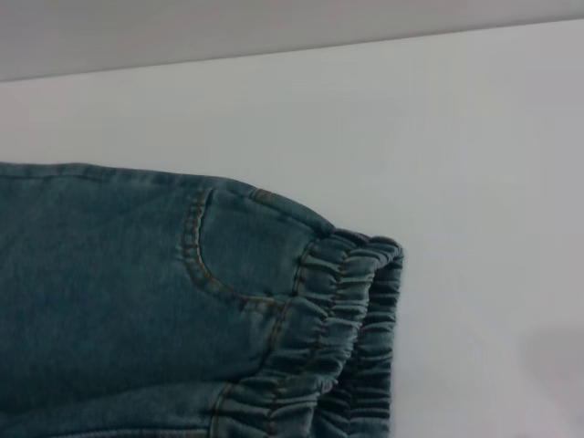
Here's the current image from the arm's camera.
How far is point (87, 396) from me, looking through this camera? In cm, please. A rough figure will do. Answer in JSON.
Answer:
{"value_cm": 30}
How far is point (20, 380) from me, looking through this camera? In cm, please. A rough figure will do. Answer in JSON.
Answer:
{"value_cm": 31}
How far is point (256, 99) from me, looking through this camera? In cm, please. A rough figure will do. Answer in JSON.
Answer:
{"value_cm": 42}
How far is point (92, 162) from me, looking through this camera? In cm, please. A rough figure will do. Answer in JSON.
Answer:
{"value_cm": 40}
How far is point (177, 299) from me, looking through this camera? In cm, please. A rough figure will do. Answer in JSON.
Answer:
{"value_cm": 32}
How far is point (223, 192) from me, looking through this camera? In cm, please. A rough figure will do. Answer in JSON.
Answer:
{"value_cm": 35}
